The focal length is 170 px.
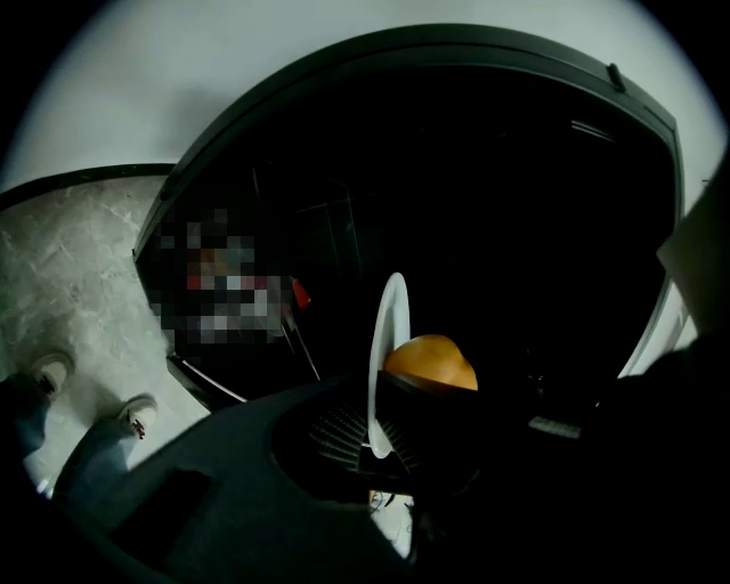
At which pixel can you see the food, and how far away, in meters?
(428, 363), 0.111 meters

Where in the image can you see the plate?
[392,331]

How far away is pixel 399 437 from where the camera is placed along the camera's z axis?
0.078m

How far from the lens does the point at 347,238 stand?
39.1cm

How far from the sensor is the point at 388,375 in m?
0.093
